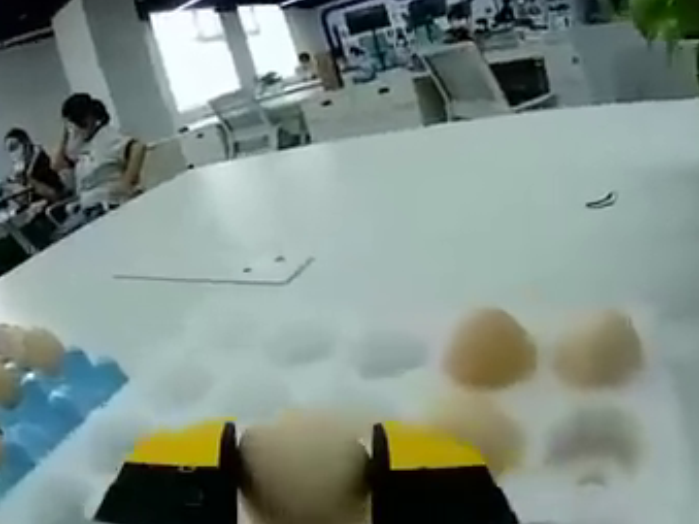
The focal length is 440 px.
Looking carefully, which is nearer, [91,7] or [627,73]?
[627,73]

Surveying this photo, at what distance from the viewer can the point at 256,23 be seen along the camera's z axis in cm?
519.1

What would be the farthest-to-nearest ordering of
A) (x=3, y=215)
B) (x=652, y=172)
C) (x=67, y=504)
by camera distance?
1. (x=3, y=215)
2. (x=652, y=172)
3. (x=67, y=504)

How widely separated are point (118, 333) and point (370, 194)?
34.6 cm

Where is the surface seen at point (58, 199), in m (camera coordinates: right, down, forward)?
(-1.749, -0.353, 2.185)

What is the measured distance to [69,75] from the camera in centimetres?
366.3

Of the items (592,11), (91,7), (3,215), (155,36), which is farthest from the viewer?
(155,36)

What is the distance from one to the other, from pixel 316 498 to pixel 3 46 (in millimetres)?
5519

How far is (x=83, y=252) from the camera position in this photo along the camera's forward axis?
689mm

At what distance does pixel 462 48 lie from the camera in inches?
66.23

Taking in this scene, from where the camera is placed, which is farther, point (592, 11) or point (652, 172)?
point (592, 11)

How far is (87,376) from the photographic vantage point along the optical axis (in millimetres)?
271

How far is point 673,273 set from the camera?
0.243 m

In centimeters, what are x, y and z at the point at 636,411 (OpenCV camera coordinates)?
(11.6, 6.2, 14.0)

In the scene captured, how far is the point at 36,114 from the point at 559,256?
5176 mm

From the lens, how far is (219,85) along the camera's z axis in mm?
5204

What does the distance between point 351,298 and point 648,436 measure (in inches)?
9.59

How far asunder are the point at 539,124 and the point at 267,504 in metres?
0.725

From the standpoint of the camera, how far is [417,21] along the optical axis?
16.259 feet

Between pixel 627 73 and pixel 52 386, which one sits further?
pixel 627 73

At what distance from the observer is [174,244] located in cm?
58.0

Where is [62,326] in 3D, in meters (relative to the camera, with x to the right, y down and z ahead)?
(-0.323, 0.082, 0.415)

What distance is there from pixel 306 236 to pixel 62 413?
31.8 centimetres
